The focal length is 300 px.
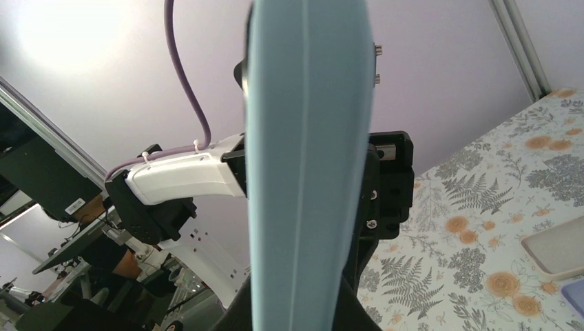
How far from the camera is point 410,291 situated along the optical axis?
20.32 inches

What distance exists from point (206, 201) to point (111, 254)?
1086 mm

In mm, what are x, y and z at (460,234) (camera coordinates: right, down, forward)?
(307, 121, 540)

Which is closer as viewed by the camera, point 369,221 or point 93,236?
point 369,221

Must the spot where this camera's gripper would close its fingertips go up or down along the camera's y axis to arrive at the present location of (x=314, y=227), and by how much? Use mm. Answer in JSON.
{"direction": "up", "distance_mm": 22}

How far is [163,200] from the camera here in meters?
0.404

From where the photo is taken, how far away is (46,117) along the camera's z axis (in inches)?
28.72

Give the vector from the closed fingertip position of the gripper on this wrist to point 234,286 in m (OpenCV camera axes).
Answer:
(-0.107, 0.176, 0.429)

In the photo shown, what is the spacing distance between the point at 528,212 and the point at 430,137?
12.62 inches

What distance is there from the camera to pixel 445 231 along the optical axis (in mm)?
565

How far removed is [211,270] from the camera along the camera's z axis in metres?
0.494

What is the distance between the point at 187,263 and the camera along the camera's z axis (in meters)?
0.484

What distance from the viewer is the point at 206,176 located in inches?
13.23

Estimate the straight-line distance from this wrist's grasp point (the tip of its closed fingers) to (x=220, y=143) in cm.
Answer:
27.2

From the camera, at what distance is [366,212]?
0.554 ft

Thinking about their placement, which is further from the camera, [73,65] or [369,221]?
[73,65]

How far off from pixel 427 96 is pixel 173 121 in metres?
0.633

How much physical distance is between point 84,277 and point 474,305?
405.7 cm

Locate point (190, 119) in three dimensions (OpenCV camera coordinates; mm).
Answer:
(-258, -121, 740)

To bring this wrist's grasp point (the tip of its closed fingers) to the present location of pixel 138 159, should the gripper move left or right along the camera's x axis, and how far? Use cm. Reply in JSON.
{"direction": "left", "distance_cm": 22.1}

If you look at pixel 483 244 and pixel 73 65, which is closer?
pixel 483 244

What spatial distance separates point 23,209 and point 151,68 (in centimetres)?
389.6

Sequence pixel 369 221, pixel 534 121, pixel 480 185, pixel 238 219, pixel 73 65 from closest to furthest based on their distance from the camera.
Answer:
pixel 369 221
pixel 480 185
pixel 534 121
pixel 73 65
pixel 238 219

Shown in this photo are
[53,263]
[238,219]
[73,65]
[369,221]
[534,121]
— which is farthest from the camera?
[53,263]

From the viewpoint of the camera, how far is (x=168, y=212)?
44.4 centimetres

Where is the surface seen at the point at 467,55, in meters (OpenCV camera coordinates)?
(0.409, -0.265, 0.690)
